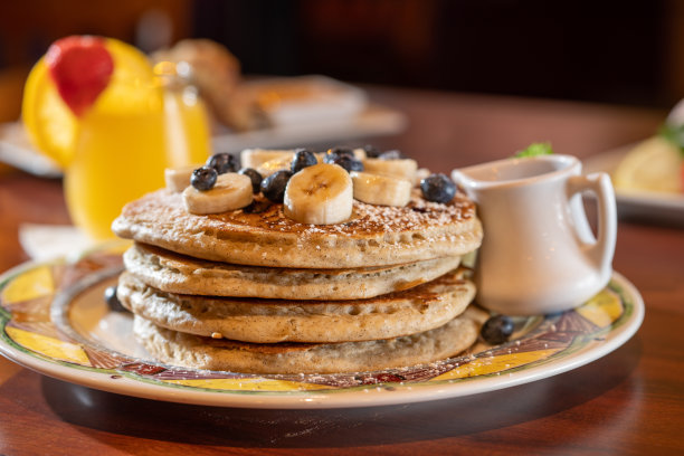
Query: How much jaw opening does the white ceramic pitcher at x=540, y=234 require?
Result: 6.6 centimetres
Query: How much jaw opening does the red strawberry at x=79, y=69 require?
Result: 3.4 centimetres
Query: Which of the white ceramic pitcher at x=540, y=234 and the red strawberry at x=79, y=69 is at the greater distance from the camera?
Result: the red strawberry
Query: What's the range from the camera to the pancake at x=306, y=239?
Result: 47.3 centimetres
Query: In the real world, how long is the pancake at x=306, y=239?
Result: 14.4 centimetres
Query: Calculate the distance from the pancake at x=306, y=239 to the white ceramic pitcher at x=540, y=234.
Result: 10.9 centimetres
